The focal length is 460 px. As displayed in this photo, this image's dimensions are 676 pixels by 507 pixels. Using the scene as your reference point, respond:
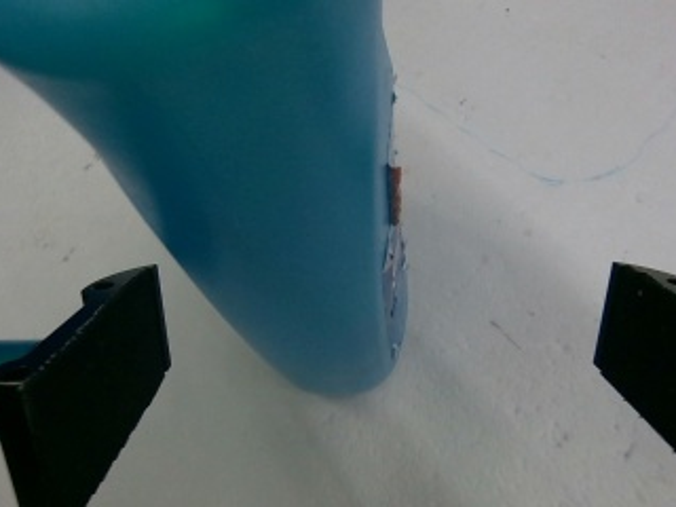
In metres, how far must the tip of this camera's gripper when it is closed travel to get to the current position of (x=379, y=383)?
0.067

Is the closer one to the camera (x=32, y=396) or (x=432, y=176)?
(x=32, y=396)

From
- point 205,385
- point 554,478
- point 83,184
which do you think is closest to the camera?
point 554,478

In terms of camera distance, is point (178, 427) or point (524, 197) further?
point (524, 197)

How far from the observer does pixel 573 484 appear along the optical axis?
0.148 meters

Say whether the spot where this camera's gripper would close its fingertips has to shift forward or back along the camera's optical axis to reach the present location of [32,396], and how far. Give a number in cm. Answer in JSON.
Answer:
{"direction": "back", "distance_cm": 5.3}

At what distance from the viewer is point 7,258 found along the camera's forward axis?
0.213 meters

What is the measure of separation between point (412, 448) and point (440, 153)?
0.128 metres

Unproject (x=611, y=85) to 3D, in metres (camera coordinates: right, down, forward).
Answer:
(0.131, -0.080, 0.220)

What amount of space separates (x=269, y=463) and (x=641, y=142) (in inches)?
8.08

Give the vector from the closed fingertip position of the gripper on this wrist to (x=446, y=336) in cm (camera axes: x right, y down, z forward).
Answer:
(3.4, 2.5, 6.1)

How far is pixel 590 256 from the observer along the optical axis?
0.598 feet

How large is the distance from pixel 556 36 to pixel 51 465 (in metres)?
0.272

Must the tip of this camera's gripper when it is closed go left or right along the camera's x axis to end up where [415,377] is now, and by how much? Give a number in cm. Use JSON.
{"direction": "right", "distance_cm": 2.1}

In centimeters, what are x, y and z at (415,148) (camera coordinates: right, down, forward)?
(3.6, -4.9, 21.4)

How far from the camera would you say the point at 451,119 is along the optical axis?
0.723ft

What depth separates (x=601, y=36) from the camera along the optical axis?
0.770 ft

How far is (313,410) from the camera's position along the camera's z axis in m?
0.167

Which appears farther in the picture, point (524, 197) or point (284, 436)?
point (524, 197)

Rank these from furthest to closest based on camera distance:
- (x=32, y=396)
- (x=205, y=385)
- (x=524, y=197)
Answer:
1. (x=524, y=197)
2. (x=205, y=385)
3. (x=32, y=396)

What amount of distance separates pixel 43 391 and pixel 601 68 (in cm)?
26.0

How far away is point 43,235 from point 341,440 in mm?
170

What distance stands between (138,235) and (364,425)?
0.132 metres

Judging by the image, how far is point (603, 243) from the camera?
18.4 centimetres

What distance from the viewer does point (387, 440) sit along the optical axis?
0.524ft

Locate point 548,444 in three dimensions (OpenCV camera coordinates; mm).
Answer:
(70, 64, 154)

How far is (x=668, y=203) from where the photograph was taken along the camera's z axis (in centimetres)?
18.9
